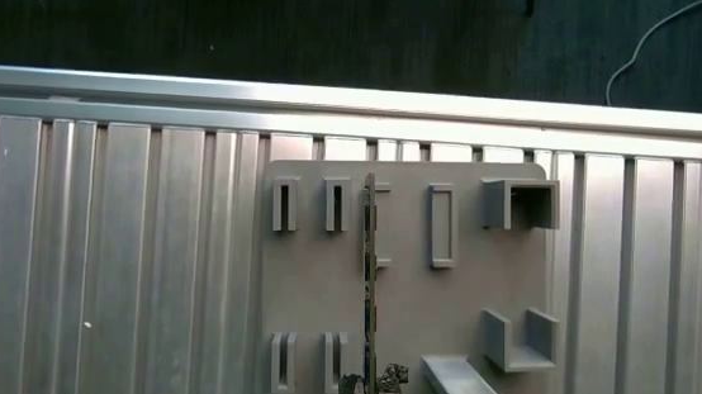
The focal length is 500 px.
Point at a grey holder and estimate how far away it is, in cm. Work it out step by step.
Position in the image: (534, 356)
Edge pixels: (483, 340), (555, 340)
Size in pixels = 555 − 483 = 72 px
True size ≈ 4.8 cm
Depth = focal length × true size ÷ size in pixels = 500 × 4.8 ÷ 72 = 33.3 cm
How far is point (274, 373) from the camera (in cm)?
33.5
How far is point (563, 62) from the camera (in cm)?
122.7
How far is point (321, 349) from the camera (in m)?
0.359
